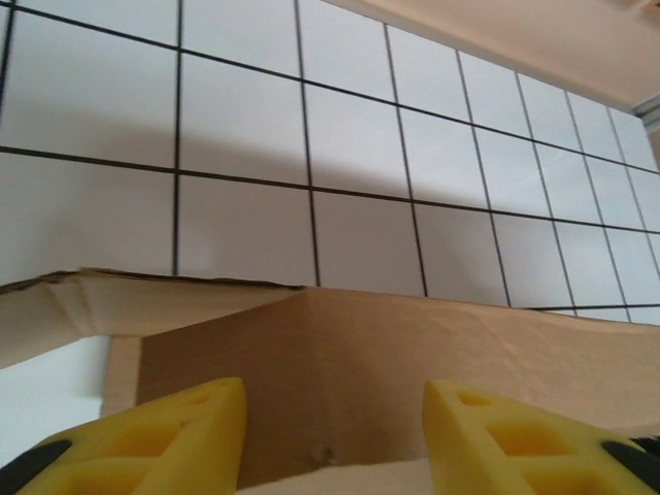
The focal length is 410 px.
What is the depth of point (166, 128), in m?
0.28
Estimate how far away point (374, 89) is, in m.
0.38
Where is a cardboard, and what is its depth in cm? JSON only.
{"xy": [333, 363], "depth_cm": 10.6}
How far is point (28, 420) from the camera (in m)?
0.20
